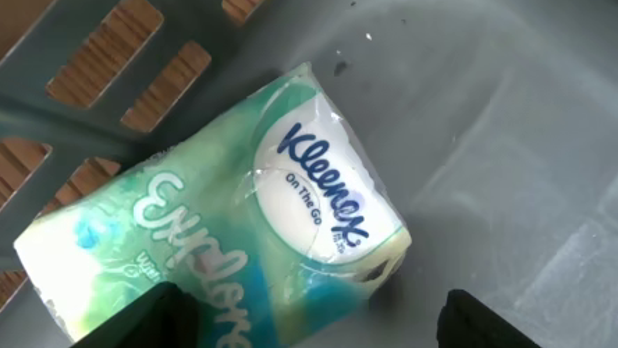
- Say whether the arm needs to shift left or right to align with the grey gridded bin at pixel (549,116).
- Right
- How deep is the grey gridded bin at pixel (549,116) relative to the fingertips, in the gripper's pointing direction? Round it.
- 4 centimetres
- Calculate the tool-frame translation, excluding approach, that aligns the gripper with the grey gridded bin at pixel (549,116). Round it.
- Right 6 centimetres / up 3 centimetres
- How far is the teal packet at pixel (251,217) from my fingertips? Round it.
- 2 centimetres
